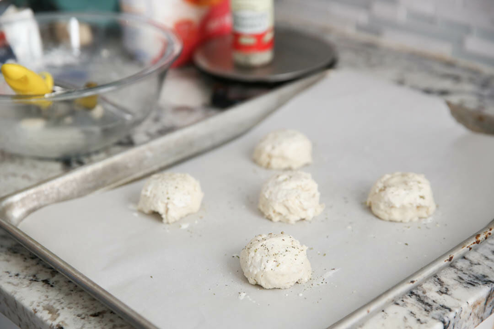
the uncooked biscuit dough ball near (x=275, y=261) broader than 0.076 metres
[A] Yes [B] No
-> [B] No
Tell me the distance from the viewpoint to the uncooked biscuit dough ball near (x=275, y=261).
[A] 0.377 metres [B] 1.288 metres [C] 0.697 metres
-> [C] 0.697 metres
